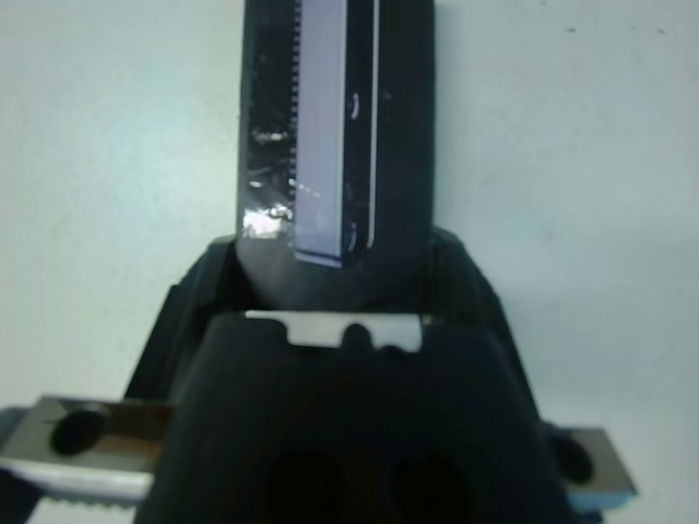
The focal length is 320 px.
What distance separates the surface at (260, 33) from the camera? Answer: 4.0 in.
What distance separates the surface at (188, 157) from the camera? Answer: 4.9 in.
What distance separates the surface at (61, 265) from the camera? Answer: 5.0 in.
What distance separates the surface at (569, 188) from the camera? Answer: 4.8 in.
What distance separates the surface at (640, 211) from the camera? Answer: 4.7 in.
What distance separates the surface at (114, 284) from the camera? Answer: 5.0 in.
